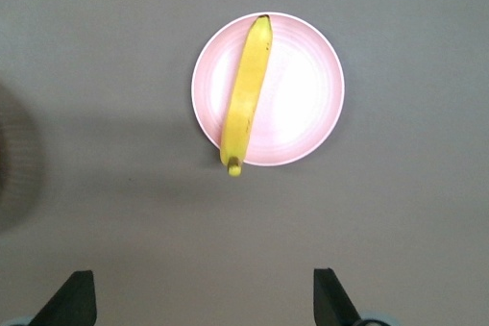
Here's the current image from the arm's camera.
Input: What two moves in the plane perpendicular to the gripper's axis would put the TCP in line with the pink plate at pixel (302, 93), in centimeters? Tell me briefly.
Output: The gripper should go 11.2 cm right and 8.4 cm up.
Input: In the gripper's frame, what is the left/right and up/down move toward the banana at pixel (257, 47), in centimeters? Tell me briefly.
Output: Move 4.9 cm right and 13.9 cm up.
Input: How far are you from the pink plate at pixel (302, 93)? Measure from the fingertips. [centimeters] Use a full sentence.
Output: The distance separating the pink plate at pixel (302, 93) from the fingertips is 37.0 cm.
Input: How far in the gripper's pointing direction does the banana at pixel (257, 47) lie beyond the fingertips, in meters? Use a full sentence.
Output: The fingertips would come level with the banana at pixel (257, 47) after a forward move of 0.307 m.
